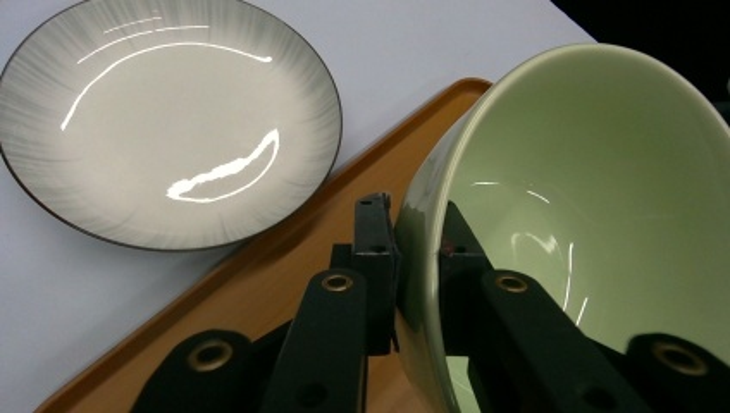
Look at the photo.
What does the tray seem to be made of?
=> The tray looks like it is made of wood.
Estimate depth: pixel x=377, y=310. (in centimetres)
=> around 8.0 cm
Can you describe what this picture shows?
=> A black gripper holds the rim of a pale green bowl over a brown tray, with a shiny grey plate beside it on a white surface.
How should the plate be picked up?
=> Gently, by its rim.
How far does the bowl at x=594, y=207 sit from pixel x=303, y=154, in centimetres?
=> around 16.8 cm
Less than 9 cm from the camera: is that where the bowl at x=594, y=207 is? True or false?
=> false
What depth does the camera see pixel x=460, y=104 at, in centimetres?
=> around 30.9 cm
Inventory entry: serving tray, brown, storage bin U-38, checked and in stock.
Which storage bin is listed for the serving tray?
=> Bin U-38
